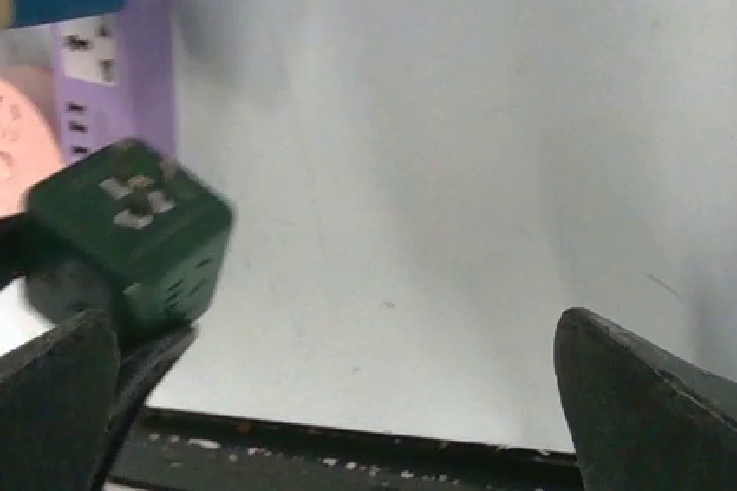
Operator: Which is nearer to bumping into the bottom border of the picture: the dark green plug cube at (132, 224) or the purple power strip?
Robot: the dark green plug cube
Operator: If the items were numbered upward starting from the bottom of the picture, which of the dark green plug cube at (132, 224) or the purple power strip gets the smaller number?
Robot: the dark green plug cube
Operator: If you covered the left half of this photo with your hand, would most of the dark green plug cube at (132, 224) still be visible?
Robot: no
